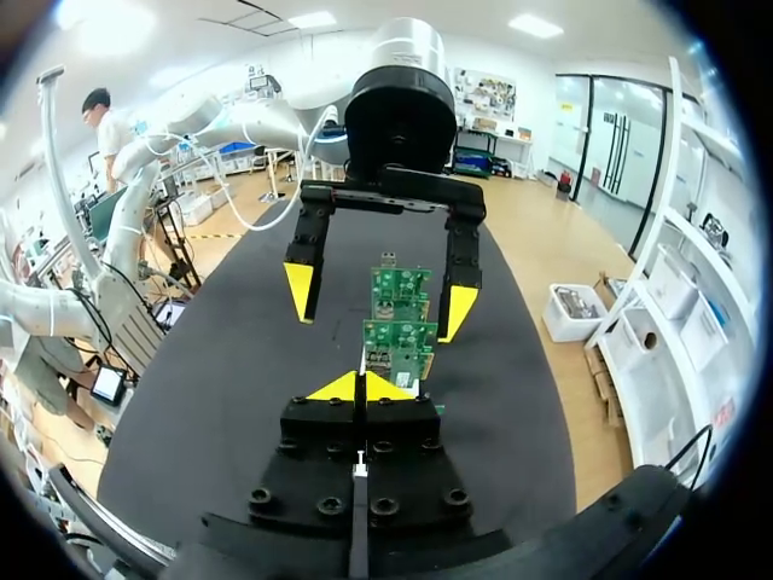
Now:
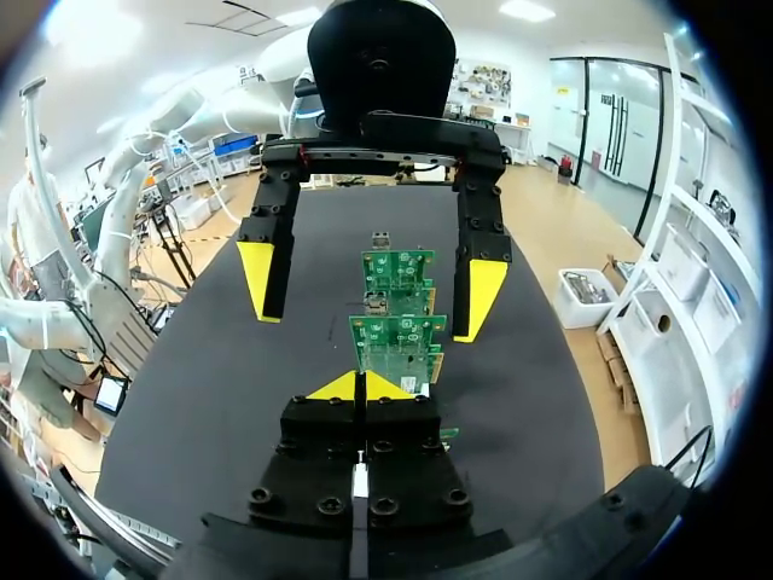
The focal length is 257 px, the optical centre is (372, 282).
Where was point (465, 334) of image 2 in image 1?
[444, 337]
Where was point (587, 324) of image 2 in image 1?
[575, 338]
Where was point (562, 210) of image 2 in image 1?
[558, 226]
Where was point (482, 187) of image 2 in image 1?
[466, 231]
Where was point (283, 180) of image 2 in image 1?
[318, 216]
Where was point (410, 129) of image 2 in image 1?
[416, 181]
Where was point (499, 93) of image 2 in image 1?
[503, 107]
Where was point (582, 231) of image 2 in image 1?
[577, 247]
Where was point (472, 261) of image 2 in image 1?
[453, 287]
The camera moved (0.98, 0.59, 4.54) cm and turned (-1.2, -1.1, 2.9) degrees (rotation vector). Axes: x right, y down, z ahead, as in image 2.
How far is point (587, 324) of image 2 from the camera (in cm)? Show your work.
Same point in image 1: (575, 338)
Lens distortion: too large to triangulate
Depth by eye ≈ 107.6 cm
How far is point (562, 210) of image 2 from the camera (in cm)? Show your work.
Same point in image 1: (558, 226)
Lens distortion: too large to triangulate
Depth by eye ≈ 216.1 cm
